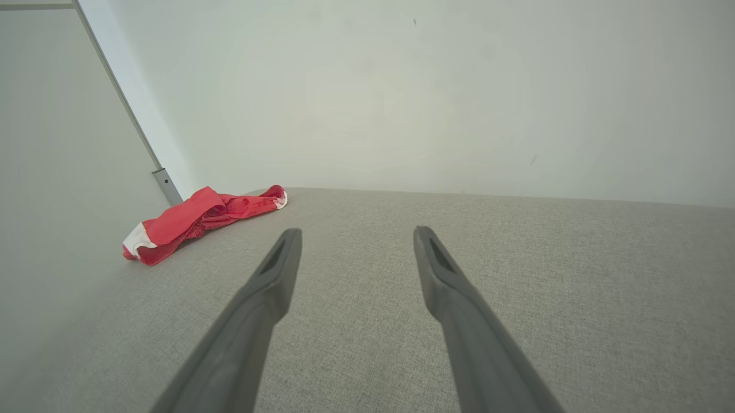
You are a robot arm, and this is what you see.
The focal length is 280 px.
[request] What depth does the camera see the point at (x=155, y=116) at? Reply in plain English.
[reply] About 94.5cm from the camera.
[request] Now find how far the point at (x=354, y=128) is from the point at (x=65, y=115). Reply in plain English.
[reply] Somewhere around 85.5cm.
[request] From the point at (x=362, y=272), how far is the point at (x=677, y=191)? Reply in plain English.
[reply] 48.9cm or so.
[request] distance camera the point at (x=677, y=191)
Reply in plain English.
[reply] The camera is 39.0cm from the point at (x=677, y=191).
[request] how far behind the point at (x=354, y=128), depth-wise, is the point at (x=65, y=115)? Reply in plain English.
[reply] Just about 13.9cm.
[request] For this image, is the camera closer to the point at (x=362, y=272) or not, when compared with the point at (x=614, y=163)?
[reply] yes
[request] From where this photo was taken, how far away is the point at (x=652, y=154)? Reply in plain English.
[reply] 38.8cm from the camera.
